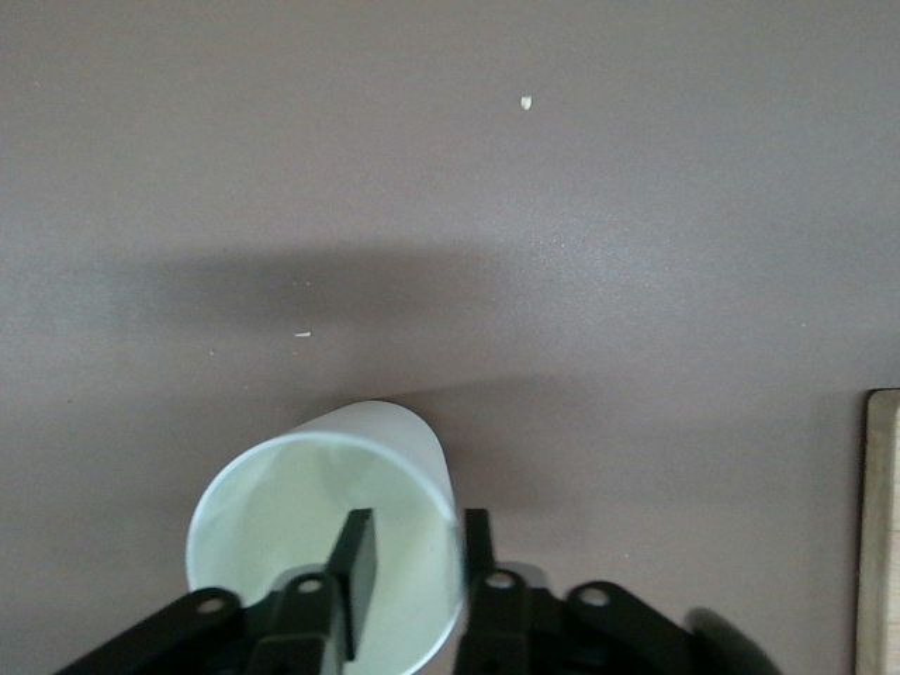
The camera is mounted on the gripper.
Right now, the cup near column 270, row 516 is 50 millimeters from the gripper tips.
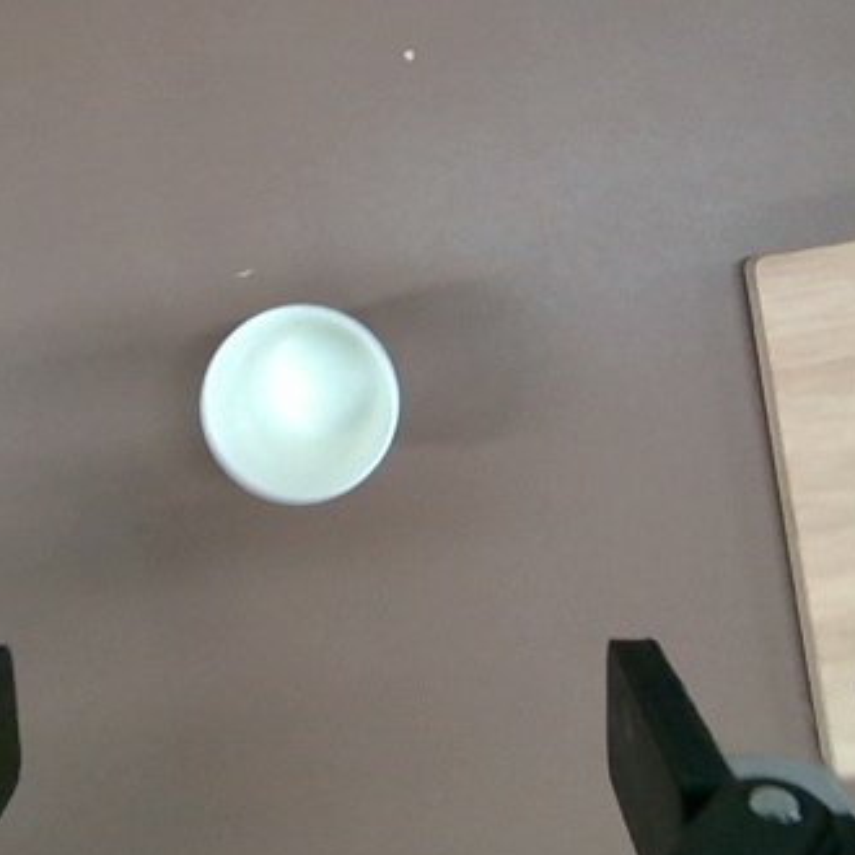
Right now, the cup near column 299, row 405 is 249 millimeters from the gripper tips.
